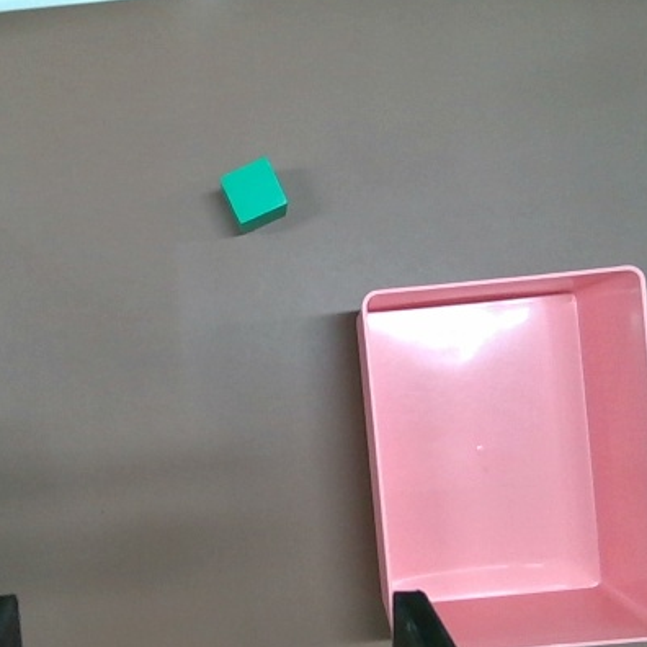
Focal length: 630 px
1. width of the green cube?
1. 1 inch
2. 2 inches
2
